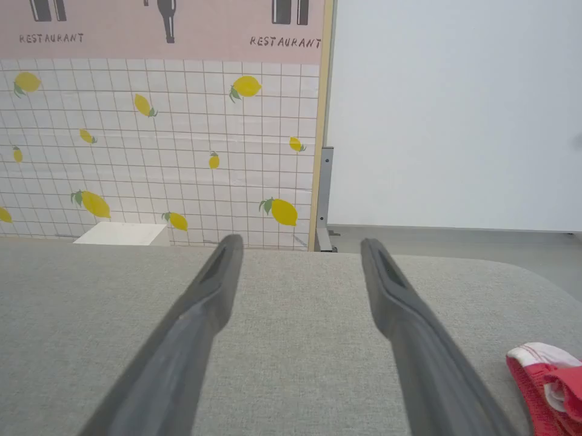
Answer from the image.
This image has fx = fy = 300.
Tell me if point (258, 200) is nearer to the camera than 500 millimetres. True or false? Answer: false
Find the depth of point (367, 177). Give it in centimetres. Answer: 104.5
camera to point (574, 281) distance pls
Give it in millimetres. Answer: 944
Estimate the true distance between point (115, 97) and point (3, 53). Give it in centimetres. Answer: 30.8
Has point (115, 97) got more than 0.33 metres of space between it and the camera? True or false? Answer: true
